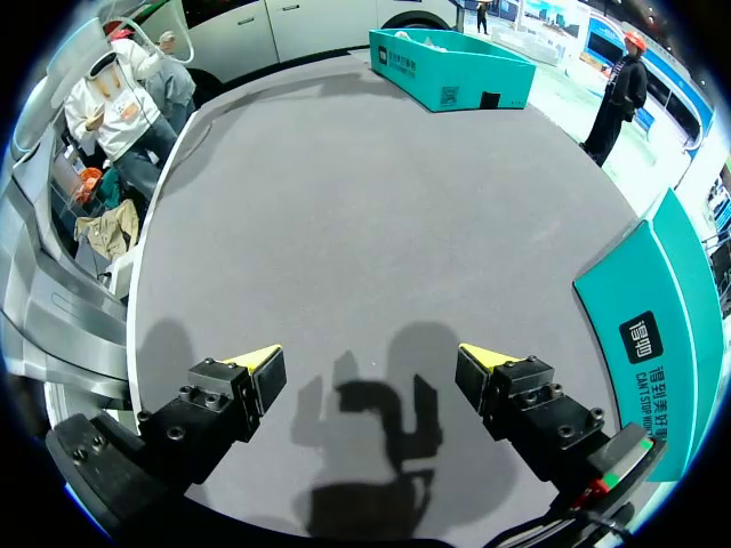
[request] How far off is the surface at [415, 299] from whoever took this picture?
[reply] 23.8 centimeters.
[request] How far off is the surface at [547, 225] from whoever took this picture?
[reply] 27.1 centimeters.
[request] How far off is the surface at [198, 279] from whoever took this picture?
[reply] 26.5 centimeters.
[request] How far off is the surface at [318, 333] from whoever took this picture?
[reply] 22.8 centimeters.
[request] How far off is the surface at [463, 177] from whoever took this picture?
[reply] 31.7 centimeters.
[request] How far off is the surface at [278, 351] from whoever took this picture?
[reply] 10.1 centimeters.
